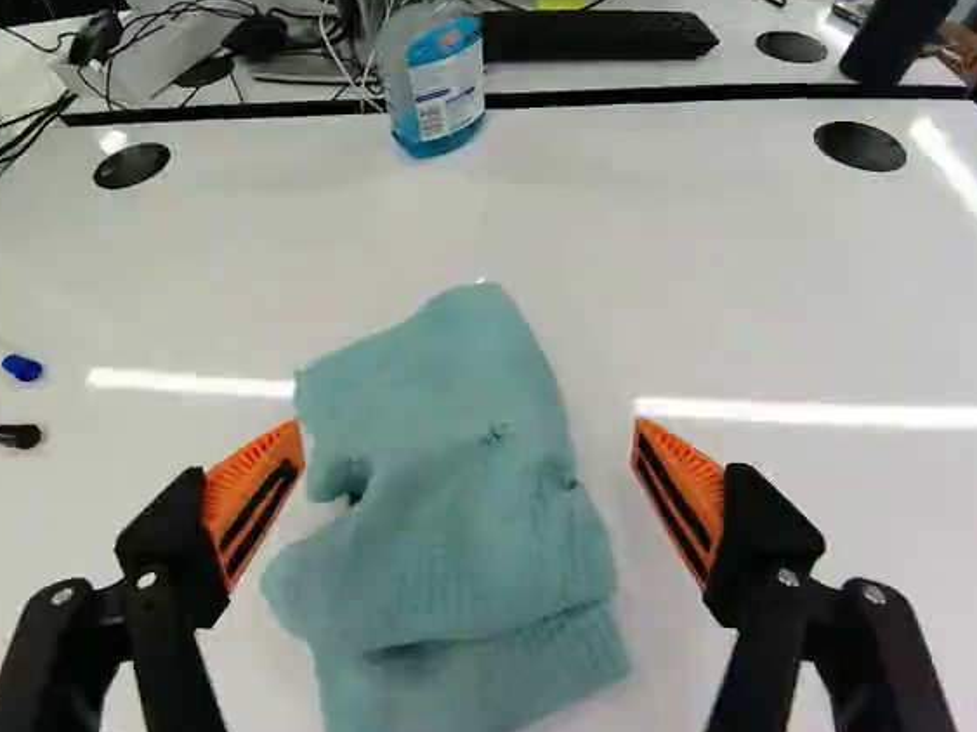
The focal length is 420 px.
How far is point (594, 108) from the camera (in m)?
0.50
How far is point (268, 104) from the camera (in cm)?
54.7
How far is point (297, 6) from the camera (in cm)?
62.0
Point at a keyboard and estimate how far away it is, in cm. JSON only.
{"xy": [518, 35], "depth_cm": 54.6}
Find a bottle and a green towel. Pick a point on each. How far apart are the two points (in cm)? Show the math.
Bottle: at (429, 40), depth ≈ 37.8 cm
Green towel: at (448, 604), depth ≈ 19.5 cm
Difference across the image ≈ 40.0 cm
Depth difference = 37.8 - 19.5 = 18.3 cm
Total distance = √(difference across the image² + depth difference²) = √(40.0² + 18.3²) = 44.0 cm
